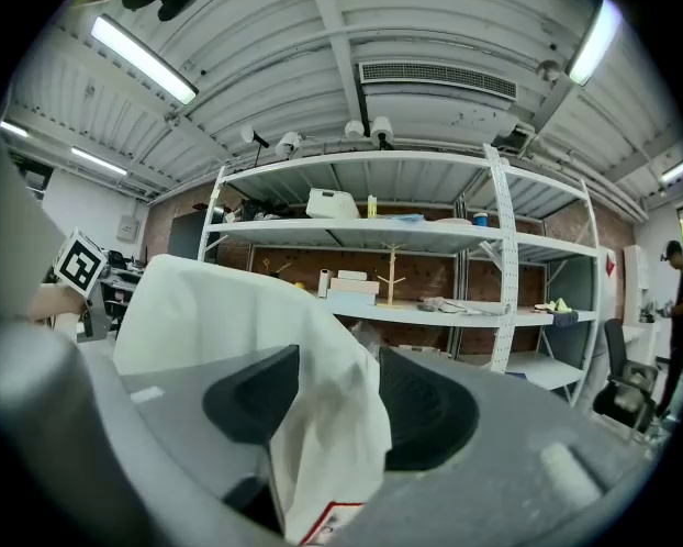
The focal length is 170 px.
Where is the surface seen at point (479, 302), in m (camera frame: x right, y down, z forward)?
(0.702, 0.154, 0.704)

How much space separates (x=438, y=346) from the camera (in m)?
1.225

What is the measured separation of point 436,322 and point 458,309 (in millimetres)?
132

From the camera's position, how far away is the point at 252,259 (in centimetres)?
159.7

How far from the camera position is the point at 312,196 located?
85.3 cm

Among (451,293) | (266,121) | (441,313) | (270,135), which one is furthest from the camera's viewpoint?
(270,135)

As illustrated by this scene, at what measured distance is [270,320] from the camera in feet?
0.339

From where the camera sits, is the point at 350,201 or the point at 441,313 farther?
the point at 350,201

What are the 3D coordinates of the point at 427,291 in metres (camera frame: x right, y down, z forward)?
(0.713, 0.153, 1.285)

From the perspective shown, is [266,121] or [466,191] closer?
[466,191]

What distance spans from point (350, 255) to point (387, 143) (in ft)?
2.929

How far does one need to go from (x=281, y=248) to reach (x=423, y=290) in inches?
53.55

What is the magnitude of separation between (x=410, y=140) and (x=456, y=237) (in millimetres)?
1143

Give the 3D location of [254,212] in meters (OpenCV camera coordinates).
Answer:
(-0.642, -0.447, 1.088)

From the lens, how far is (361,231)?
0.872m

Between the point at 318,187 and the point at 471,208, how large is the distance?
1313mm

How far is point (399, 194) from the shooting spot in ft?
3.940

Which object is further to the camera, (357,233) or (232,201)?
(232,201)

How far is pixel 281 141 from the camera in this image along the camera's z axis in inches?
38.65

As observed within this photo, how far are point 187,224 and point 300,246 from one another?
138.6cm

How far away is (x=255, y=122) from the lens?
1383 millimetres

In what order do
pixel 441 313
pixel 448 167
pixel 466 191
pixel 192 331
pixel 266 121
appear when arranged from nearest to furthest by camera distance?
1. pixel 192 331
2. pixel 441 313
3. pixel 448 167
4. pixel 466 191
5. pixel 266 121

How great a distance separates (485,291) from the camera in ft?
3.801
